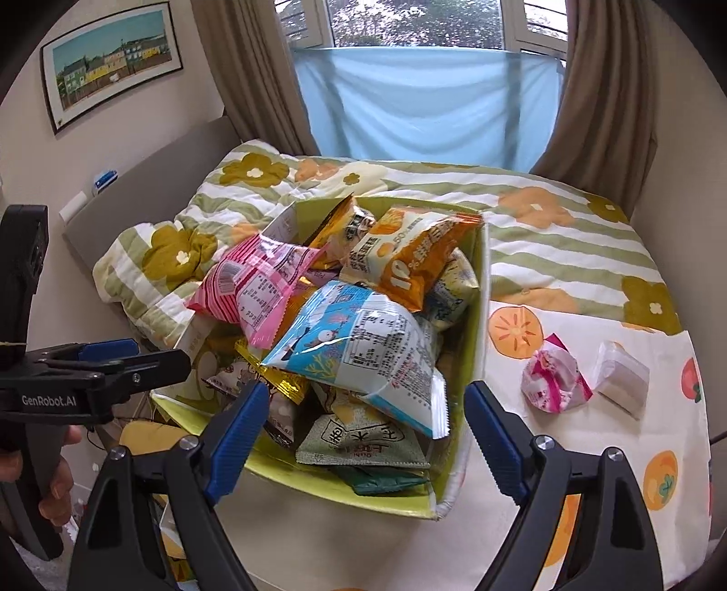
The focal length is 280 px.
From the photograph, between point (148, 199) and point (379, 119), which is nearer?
point (148, 199)

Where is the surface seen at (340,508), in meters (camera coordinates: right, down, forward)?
(-0.023, 0.191, 0.220)

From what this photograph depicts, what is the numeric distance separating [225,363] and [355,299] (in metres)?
0.169

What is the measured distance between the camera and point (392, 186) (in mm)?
993

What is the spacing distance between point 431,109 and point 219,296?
4.602ft

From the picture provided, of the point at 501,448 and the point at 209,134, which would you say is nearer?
the point at 501,448

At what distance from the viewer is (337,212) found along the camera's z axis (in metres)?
0.320

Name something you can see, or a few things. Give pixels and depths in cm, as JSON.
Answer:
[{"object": "box", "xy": [477, 318], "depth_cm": 21.2}]

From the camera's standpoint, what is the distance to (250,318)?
0.218 meters

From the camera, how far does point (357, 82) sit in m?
1.082

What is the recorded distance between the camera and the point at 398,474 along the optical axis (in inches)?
7.30

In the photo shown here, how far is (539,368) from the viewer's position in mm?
254

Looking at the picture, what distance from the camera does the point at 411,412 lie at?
18.4 centimetres

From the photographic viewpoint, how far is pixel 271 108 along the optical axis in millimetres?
1116

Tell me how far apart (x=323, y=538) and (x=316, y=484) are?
0.107 metres

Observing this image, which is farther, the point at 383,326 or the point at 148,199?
the point at 148,199

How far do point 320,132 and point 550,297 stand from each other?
4.663 feet

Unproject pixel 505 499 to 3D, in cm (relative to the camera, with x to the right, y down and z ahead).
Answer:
(13.9, 18.5, 20.1)
